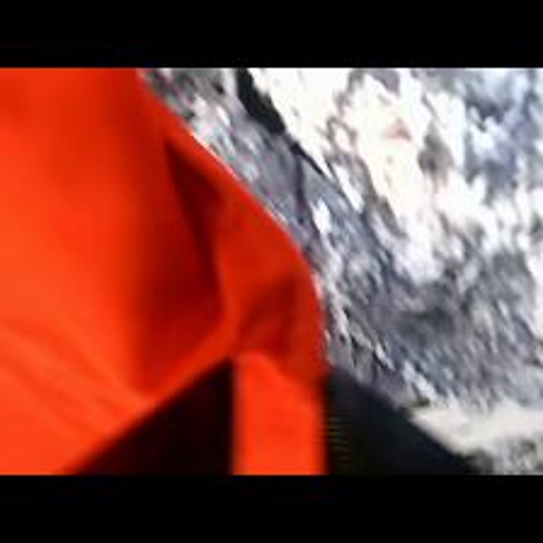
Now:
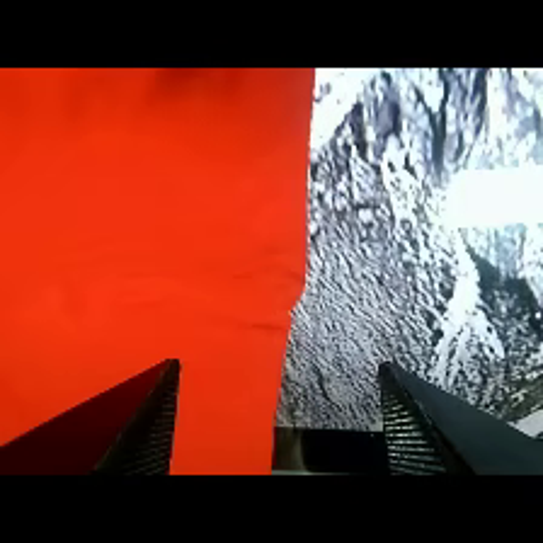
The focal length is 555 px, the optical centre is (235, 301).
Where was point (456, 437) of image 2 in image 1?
on the gripper
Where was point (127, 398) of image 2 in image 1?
on the gripper
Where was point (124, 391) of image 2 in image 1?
on the gripper
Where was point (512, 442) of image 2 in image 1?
on the gripper
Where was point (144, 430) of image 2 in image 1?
on the gripper
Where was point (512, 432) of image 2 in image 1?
on the gripper
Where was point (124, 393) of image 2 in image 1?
on the gripper
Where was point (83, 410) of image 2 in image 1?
on the gripper
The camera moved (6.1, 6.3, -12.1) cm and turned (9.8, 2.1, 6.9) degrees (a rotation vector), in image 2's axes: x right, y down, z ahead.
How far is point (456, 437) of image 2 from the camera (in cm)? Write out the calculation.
Match in image 1: it moves with the camera, so can't triangulate
Estimated depth ≈ 12.7 cm
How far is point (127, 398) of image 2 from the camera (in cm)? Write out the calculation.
Match in image 1: it moves with the camera, so can't triangulate
Estimated depth ≈ 14.0 cm
